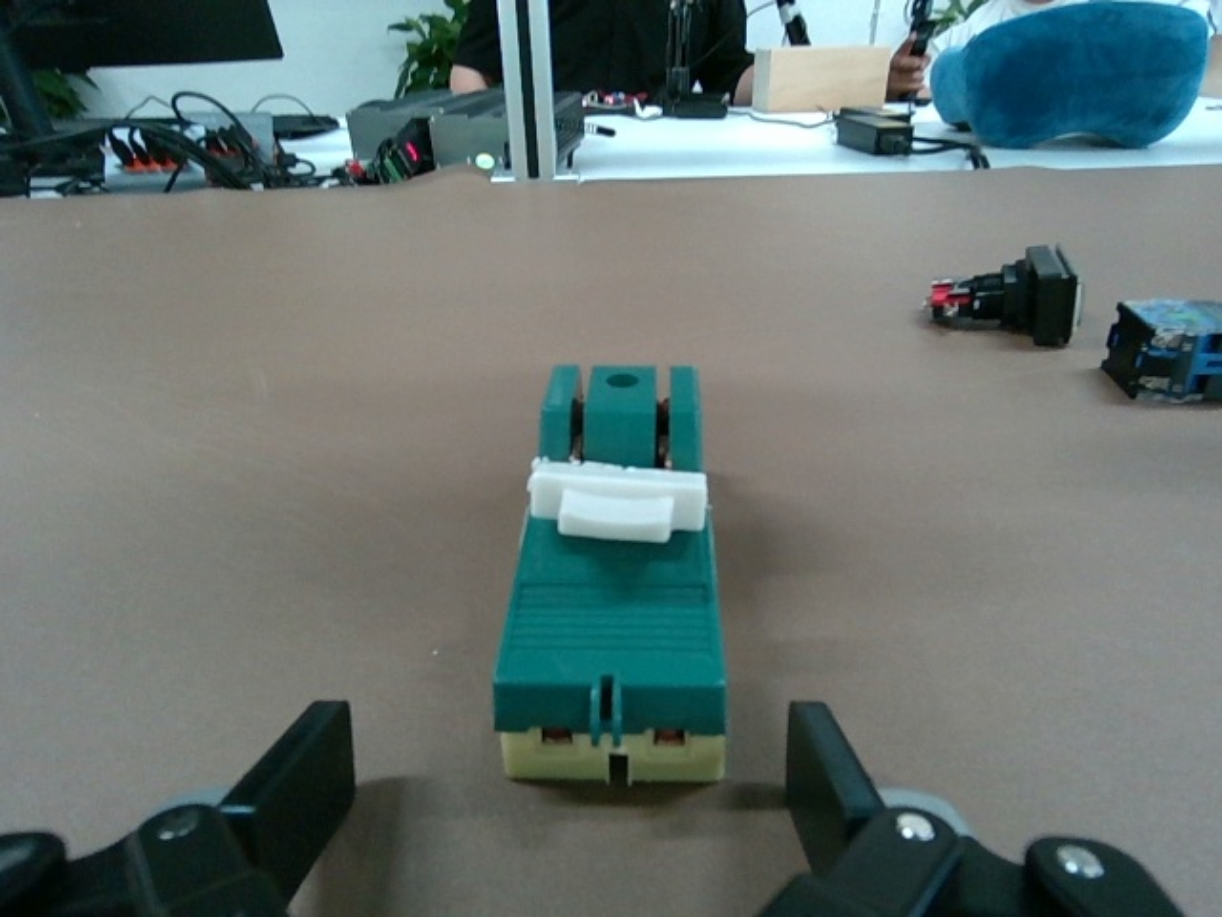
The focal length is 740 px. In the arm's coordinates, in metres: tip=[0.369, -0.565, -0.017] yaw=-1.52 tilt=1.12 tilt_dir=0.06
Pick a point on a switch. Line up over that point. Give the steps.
Switch: at (611, 612)
Where the gripper would land: (570, 746)
Error right in the image: about 0.010 m
Error up in the image: about 0.002 m
Image right, in the arm's axes = (cos(yaw), sin(yaw)) = (cos(-1.52), sin(-1.52)) = (0.051, -0.999)
Image up, in the arm's axes = (-sin(yaw), cos(yaw)) = (0.999, 0.051)
Move = error right * image right + error up * image up = 0.010 * (0.051, -0.999) + 0.002 * (0.999, 0.051) = (0.003, -0.010) m
Goal = tip + move = (0.369, -0.565) + (0.003, -0.010) = (0.372, -0.575) m
Distance to move = sqrt(0.003^2 + (-0.010)^2) = 0.010 m
Already lined up (within 0.02 m)? 0.010 < 0.02, so yes
